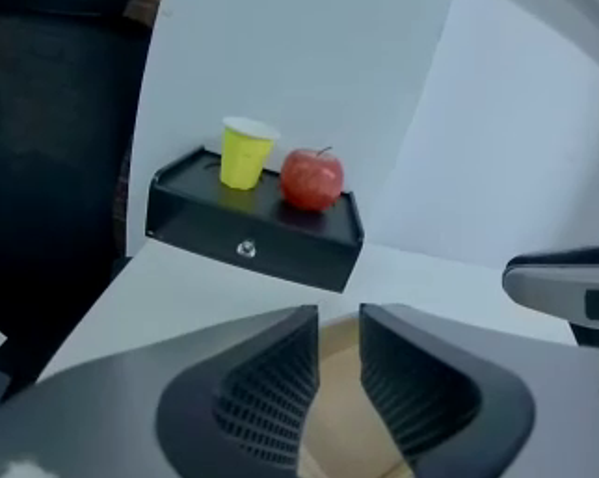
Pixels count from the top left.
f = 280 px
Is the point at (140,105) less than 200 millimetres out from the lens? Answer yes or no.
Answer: no
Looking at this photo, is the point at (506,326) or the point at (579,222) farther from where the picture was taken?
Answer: the point at (579,222)
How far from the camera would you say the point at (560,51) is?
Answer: ~400 millimetres
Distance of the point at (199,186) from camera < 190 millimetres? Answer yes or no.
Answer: no
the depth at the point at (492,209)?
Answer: ~624 millimetres
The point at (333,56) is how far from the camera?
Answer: ~322 millimetres
